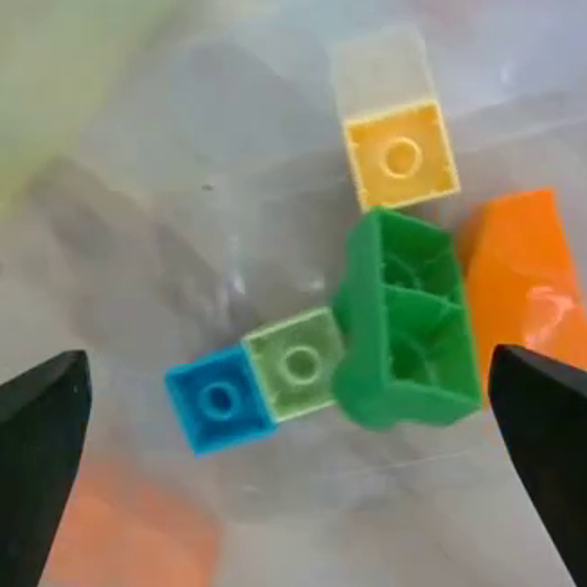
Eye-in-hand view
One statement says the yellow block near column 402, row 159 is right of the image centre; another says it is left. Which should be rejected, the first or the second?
the second

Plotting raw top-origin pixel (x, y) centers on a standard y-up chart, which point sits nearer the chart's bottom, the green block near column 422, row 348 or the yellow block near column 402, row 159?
the yellow block

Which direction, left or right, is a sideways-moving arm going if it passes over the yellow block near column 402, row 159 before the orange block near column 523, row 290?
right

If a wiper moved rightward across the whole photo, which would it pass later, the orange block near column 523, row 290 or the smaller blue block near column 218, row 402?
the orange block

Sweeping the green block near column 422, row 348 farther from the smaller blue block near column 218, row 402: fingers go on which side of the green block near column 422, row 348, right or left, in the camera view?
left

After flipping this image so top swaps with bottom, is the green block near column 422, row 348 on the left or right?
right

